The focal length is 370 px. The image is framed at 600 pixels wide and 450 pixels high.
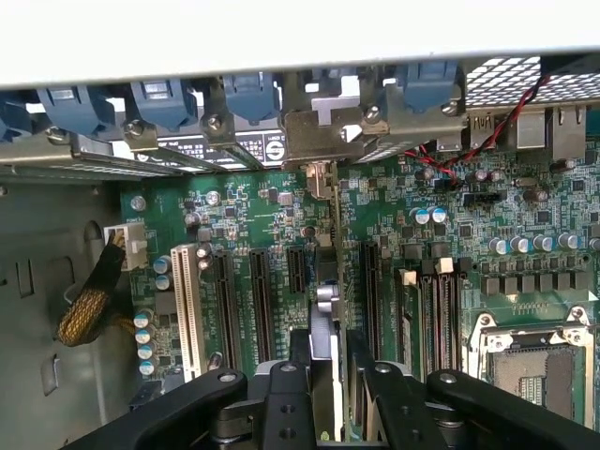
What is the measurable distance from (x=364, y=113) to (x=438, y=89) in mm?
20

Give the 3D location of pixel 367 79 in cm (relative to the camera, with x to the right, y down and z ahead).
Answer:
(1.7, -3.7, 9.1)

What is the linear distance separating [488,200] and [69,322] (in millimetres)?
210

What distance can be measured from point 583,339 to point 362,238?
0.144 meters

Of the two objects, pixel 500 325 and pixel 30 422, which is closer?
pixel 30 422

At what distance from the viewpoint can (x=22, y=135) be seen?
90mm

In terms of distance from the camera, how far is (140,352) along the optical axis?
0.205 m

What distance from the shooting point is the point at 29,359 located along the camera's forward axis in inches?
5.50

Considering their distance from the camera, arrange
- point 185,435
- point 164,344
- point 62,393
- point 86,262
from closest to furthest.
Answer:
point 185,435 < point 62,393 < point 86,262 < point 164,344

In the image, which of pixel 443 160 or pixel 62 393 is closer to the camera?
pixel 62 393

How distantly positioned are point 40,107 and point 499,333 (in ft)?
0.773

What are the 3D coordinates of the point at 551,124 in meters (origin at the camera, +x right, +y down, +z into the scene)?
(0.122, -0.051, 0.176)

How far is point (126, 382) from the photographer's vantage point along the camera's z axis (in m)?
0.207

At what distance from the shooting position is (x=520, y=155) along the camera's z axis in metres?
0.206

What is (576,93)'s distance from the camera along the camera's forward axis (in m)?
0.154

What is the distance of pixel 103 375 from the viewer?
0.615ft

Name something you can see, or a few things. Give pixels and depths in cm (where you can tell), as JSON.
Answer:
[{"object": "gpu", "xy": [325, 281]}, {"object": "blue slot latches", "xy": [248, 93], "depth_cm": 8.0}, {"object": "green motherboard", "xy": [441, 202], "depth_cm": 20.8}]

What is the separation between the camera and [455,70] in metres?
0.080
